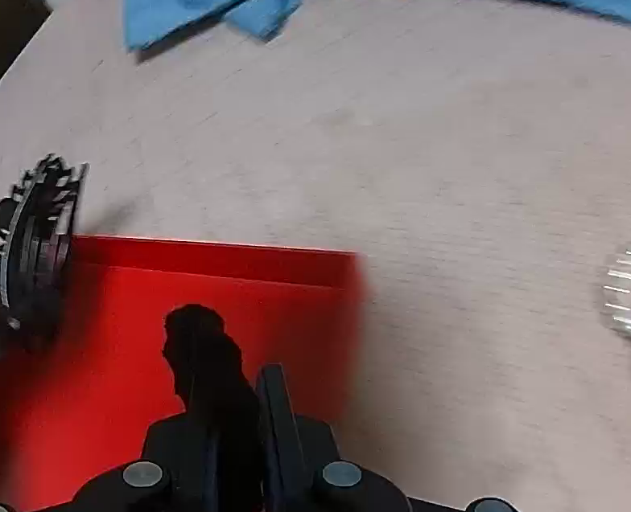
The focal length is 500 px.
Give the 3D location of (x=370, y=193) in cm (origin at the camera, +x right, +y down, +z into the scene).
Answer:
(3.3, -3.7, 29.4)

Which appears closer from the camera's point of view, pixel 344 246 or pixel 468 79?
pixel 344 246

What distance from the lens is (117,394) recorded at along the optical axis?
261mm

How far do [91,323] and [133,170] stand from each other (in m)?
0.135

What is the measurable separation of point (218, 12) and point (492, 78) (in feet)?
0.911

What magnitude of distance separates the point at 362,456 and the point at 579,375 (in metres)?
0.109

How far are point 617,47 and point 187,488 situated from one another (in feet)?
1.267

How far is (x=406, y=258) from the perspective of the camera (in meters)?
0.264

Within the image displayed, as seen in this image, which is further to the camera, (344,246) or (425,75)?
(425,75)

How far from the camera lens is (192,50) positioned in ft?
1.445

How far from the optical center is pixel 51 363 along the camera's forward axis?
28.4cm

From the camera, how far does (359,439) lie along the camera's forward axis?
0.220m

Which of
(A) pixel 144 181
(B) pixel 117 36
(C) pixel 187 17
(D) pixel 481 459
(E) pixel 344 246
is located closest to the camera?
(D) pixel 481 459

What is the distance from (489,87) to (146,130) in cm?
27.7

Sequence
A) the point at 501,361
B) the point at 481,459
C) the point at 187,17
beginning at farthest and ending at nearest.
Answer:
the point at 187,17 > the point at 501,361 > the point at 481,459

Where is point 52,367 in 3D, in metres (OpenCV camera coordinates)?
(-0.168, 0.074, 0.282)

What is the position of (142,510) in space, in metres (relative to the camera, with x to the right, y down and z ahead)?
(-0.026, 0.041, 0.068)

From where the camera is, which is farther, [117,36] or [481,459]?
[117,36]

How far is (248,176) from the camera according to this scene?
1.077 feet

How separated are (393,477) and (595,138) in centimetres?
22.6

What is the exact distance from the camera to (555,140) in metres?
0.274

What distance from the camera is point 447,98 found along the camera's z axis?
0.317m

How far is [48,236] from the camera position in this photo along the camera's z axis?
0.241 meters
